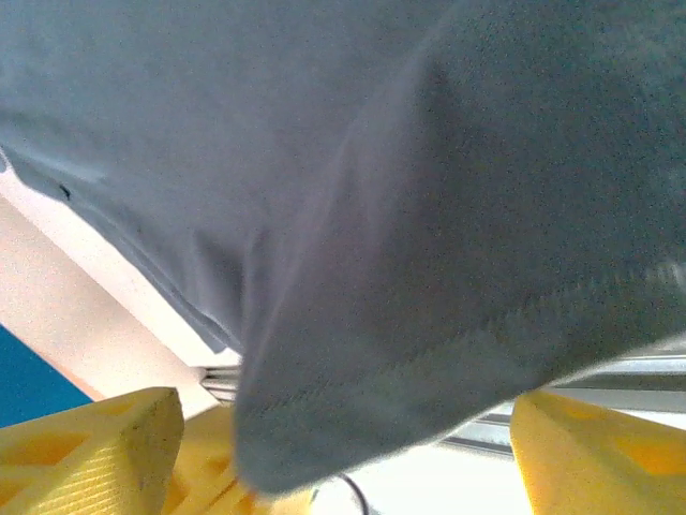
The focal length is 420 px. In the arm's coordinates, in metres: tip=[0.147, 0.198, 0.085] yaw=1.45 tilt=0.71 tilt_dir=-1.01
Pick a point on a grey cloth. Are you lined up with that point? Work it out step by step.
Grey cloth: pixel (308, 201)
Going straight down, the gripper lands at: (473, 221)
Error right in the picture ≈ -0.064 m
Error up in the picture ≈ -0.023 m (as if seen from straight overhead; perspective puts the point's pixel above the landing spot)
Picture right, in the arm's axes = (cos(yaw), sin(yaw)) = (cos(1.45), sin(1.45)) = (0.121, 0.993)
Picture up, in the arm's axes = (-sin(yaw), cos(yaw)) = (-0.993, 0.121)
Move = error right * picture right + error up * picture up = -0.064 * (0.121, 0.993) + (-0.023) * (-0.993, 0.121) = (0.015, -0.066) m
New position = tip + move = (0.147, 0.198) + (0.015, -0.066) = (0.162, 0.132) m
Length of the move = sqrt(0.015^2 + (-0.066)^2) = 0.068 m
Lined up (within 0.02 m)? 0.068 >= 0.02, so no
